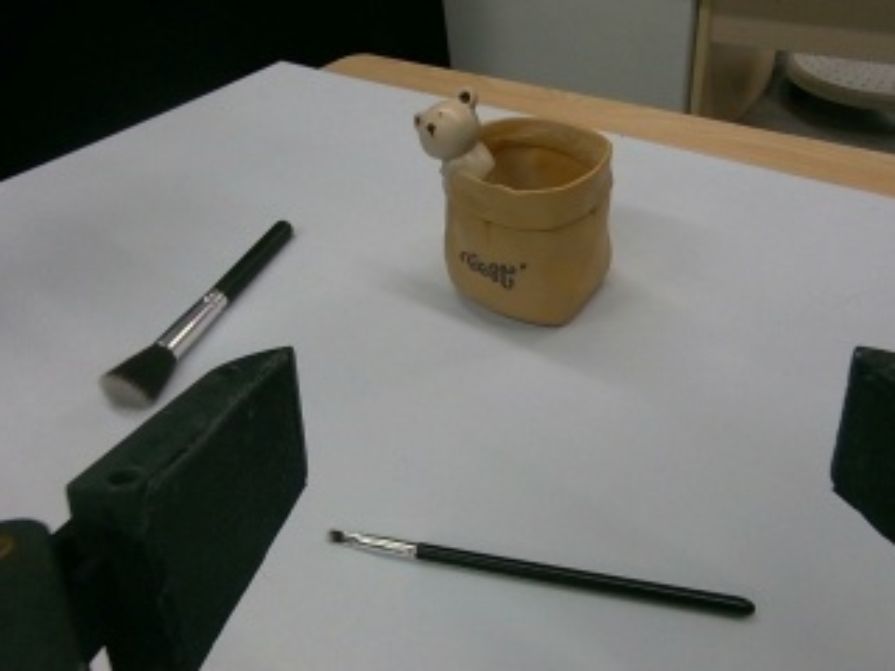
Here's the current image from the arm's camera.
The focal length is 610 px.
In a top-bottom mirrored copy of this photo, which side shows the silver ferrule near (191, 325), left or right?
left

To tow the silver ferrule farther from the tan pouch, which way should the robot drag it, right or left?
left

